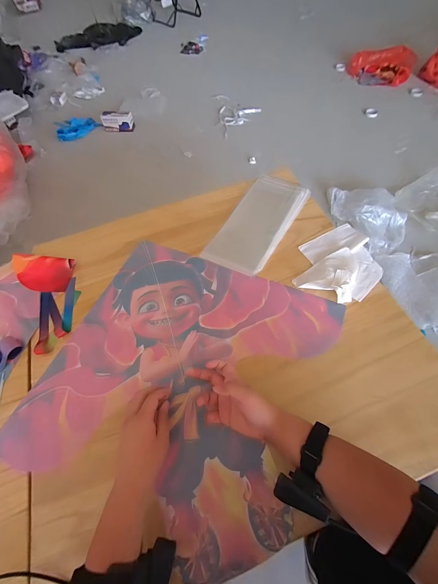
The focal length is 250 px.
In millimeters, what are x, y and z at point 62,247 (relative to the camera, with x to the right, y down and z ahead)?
(-413, -118, 669)

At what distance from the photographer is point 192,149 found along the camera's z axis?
1.674m

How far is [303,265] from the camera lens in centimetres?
60.6

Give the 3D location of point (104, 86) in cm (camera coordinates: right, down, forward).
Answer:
(-91.4, -164.1, 202.6)

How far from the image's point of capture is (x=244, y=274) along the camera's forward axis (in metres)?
0.606

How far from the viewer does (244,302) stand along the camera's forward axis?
1.881 feet

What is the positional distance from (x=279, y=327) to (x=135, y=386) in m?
0.312

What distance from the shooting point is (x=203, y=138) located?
1.711 m

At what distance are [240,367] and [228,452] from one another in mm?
145

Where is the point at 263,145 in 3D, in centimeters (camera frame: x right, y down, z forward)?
(27.9, -93.0, 161.0)

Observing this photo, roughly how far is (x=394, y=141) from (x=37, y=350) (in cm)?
194.1

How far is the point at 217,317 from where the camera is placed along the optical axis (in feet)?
1.833

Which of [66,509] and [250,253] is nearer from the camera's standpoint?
[66,509]

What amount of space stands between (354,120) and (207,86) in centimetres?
109.1

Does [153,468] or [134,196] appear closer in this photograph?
[153,468]

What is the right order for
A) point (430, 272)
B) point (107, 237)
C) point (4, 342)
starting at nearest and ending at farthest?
point (4, 342) < point (107, 237) < point (430, 272)

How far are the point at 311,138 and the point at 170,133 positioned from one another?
36.95 inches

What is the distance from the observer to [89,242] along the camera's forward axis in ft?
2.218

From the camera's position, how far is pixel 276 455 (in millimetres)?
423

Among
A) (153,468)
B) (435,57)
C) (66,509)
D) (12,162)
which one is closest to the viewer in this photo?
(153,468)

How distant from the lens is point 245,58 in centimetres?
210.6

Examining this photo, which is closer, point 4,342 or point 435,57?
point 4,342

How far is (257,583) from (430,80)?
2.655 metres
